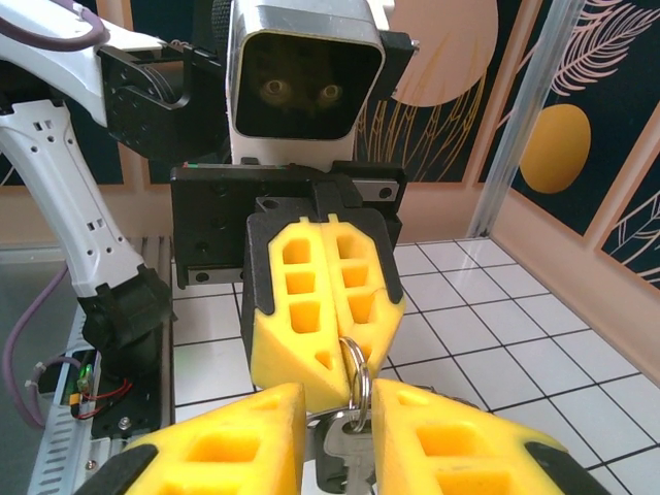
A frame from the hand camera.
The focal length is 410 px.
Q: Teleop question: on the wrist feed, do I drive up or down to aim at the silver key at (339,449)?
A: down
